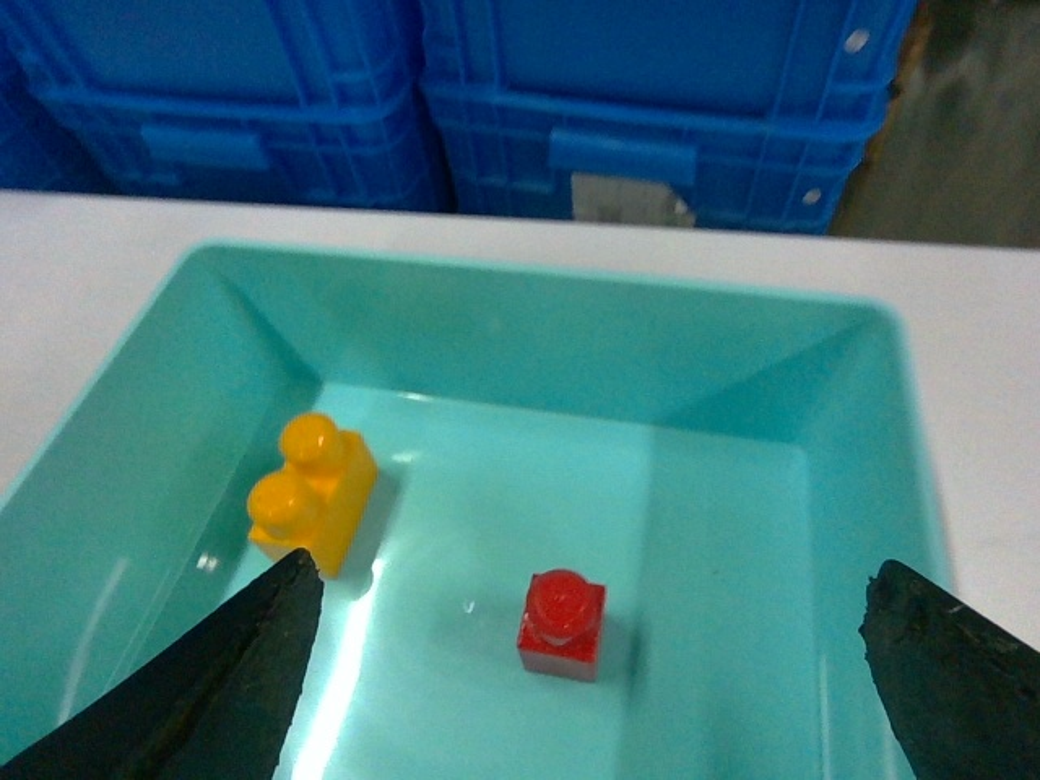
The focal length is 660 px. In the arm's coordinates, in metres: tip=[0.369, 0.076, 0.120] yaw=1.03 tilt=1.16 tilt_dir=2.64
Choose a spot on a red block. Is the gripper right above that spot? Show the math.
Red block: at (561, 624)
Going straight down, the gripper lands at: (596, 754)
Offset right in the image ≈ -0.012 m
Offset up in the image ≈ 0.035 m
Image right, in the arm's axes = (cos(yaw), sin(yaw)) = (cos(1.03), sin(1.03)) = (0.515, 0.857)
Image up, in the arm's axes = (-sin(yaw), cos(yaw)) = (-0.857, 0.515)
Move = offset right · image right + offset up · image up = -0.012 · (0.515, 0.857) + 0.035 · (-0.857, 0.515) = (-0.036, 0.008) m
New position = tip + move = (0.369, 0.076) + (-0.036, 0.008) = (0.333, 0.084) m
Length of the move = √((-0.036)² + 0.008²) = 0.037 m
Lined up (within 0.02 m)? 0.037 ≥ 0.02, so no
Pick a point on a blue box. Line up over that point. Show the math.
Blue box: at (814, 60)
Going straight down, the gripper lands at: (596, 754)
Offset right in the image ≈ 0.146 m
Offset up in the image ≈ 0.358 m
Image right, in the arm's axes = (cos(yaw), sin(yaw)) = (cos(1.03), sin(1.03)) = (0.515, 0.857)
Image up, in the arm's axes = (-sin(yaw), cos(yaw)) = (-0.857, 0.515)
Move = offset right · image right + offset up · image up = 0.146 · (0.515, 0.857) + 0.358 · (-0.857, 0.515) = (-0.232, 0.309) m
New position = tip + move = (0.369, 0.076) + (-0.232, 0.309) = (0.137, 0.385) m
Length of the move = √((-0.232)² + 0.309²) = 0.386 m
Lined up already (within 0.02 m)? 0.386 ≥ 0.02, so no
